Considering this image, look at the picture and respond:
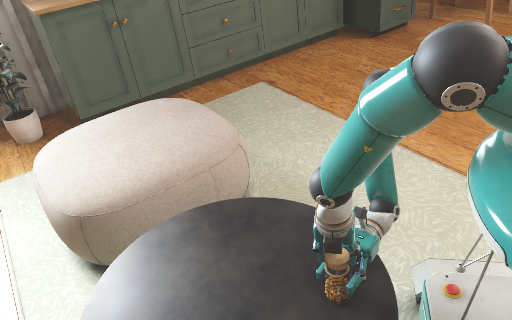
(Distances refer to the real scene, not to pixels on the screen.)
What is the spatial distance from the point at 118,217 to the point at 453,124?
171.0 centimetres

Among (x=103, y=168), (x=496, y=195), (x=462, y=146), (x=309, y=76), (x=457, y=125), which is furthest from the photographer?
(x=309, y=76)

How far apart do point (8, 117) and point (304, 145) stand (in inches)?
71.60

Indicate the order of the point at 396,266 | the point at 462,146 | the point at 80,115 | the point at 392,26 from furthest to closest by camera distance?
the point at 392,26 → the point at 80,115 → the point at 462,146 → the point at 396,266

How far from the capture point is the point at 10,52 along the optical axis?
2636mm

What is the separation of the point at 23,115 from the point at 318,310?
7.707 ft

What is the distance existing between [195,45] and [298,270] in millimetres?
2158

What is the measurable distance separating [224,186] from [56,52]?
4.662ft

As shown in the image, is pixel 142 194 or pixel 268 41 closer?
pixel 142 194

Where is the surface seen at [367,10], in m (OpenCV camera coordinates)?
(0.888, -1.191, 3.332)

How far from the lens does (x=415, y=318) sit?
1271mm

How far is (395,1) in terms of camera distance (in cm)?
328.9

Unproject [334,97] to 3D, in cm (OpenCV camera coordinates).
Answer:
(48.7, -38.8, 259.5)

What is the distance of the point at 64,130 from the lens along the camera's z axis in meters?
2.67

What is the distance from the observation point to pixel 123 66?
8.509 ft

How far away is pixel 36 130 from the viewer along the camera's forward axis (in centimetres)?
257.3

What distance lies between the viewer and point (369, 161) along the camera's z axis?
1.798ft

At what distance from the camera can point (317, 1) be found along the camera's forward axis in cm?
323.8

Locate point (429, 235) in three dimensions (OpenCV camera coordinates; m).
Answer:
(0.640, 0.279, 1.543)

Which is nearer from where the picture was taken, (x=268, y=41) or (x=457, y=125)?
(x=457, y=125)

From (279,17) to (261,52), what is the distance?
0.29 meters

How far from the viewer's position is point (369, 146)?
20.61 inches

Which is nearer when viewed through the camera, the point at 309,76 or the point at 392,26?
the point at 309,76
